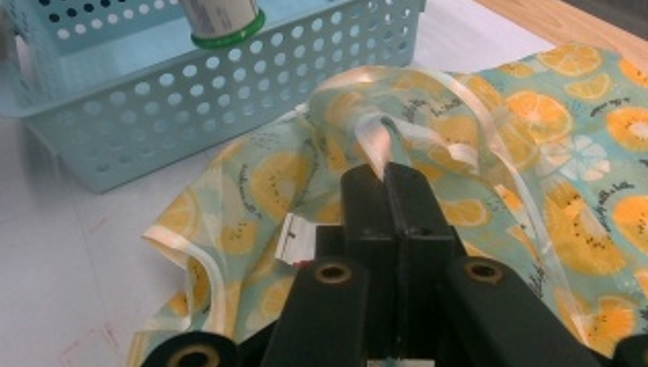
Quick one: depth of the blue basket located at x=111, y=105 in m? A rough figure will do. Digits only.
0.26
Find the depth of point x=640, y=298. (Unit: m) A rough figure will do. Digits only.
0.22
How far off is point x=353, y=19 from whoever took this picture in m? A rough figure will do. Digits only.
0.30
camera to point x=236, y=165 distance pls
(Unit: m) A rough figure will do. Digits only.
0.23
Could you work out the distance between point x=466, y=283 and the blue basket located at x=111, y=105 in m? A rough figure will do. Digits only.
0.25
